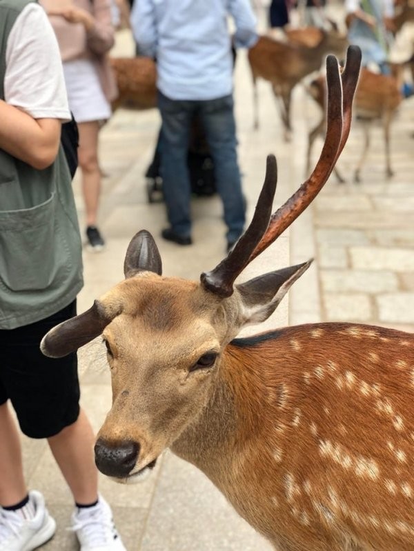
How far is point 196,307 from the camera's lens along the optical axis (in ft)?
5.09

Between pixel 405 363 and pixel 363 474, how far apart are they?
0.33 m

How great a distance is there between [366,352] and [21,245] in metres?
1.03

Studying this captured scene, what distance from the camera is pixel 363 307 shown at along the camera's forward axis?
13.2ft

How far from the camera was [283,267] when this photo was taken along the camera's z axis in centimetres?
176

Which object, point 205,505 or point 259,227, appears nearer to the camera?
point 259,227

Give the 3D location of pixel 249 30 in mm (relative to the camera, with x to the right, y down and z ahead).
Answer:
(310, -1792, 4609)

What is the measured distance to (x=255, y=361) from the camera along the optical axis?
190 cm

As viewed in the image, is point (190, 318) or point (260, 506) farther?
point (260, 506)

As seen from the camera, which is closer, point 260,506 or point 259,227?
point 259,227

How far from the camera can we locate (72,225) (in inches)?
77.3

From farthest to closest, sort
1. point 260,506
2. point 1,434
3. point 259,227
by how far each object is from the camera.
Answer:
point 1,434 → point 260,506 → point 259,227

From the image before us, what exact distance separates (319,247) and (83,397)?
2.41 m

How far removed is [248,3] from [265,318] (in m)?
3.51

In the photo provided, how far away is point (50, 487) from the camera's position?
2719 mm

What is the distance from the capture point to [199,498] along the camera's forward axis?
8.58 ft

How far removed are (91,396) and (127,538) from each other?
98 centimetres

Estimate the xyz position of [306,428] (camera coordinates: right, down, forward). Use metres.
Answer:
(0.28, 0.43, 1.77)

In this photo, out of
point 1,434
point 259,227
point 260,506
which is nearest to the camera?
point 259,227

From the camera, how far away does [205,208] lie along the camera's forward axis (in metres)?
5.82

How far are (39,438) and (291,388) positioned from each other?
34.1 inches

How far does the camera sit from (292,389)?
1.84m

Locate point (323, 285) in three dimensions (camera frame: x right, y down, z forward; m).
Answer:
(0.80, 0.07, 4.33)
